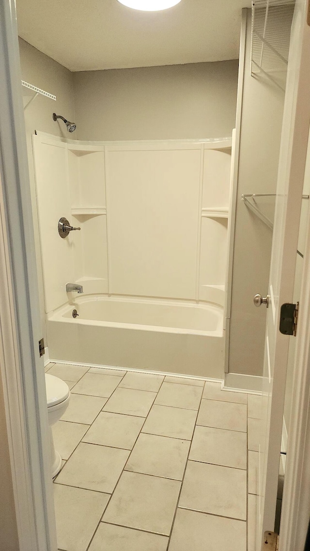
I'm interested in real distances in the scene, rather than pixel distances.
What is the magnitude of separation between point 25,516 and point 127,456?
0.88m

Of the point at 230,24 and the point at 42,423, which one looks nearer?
the point at 42,423

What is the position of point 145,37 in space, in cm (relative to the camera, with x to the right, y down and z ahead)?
(-7, -167, 253)

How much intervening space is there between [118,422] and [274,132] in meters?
2.08

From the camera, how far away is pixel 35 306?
1098 millimetres

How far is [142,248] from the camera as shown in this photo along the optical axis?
139 inches

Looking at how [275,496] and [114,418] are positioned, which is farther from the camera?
[114,418]

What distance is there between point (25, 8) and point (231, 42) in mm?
1399

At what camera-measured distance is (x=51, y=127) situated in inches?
118

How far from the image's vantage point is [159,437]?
214 cm

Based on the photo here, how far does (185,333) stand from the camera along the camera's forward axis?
273 cm

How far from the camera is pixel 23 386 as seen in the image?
1.08 meters

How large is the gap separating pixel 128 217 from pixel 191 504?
8.12ft

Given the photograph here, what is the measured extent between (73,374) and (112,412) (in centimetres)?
64

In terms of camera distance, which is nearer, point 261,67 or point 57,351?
point 261,67

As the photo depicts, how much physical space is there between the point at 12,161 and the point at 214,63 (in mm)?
2626

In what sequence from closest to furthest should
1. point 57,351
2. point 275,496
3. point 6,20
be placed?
point 6,20 < point 275,496 < point 57,351

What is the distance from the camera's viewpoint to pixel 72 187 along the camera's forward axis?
342 centimetres

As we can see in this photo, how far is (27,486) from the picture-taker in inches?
45.6

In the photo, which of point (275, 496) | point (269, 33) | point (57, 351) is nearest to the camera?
point (275, 496)

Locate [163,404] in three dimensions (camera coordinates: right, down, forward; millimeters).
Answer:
(58, 884, 2469)

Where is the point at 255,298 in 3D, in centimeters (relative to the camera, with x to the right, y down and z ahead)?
(37, 8, 131)

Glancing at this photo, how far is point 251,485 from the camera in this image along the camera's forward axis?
179 centimetres
